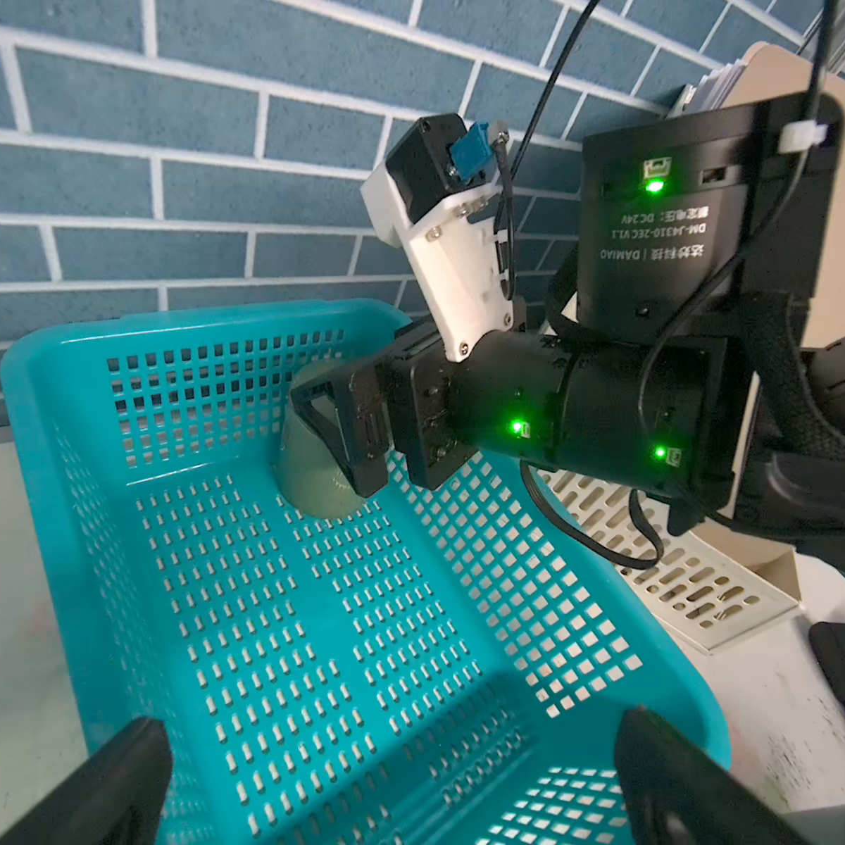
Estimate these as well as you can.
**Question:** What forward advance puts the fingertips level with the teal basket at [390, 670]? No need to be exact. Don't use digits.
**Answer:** one hundred fifty-four millimetres

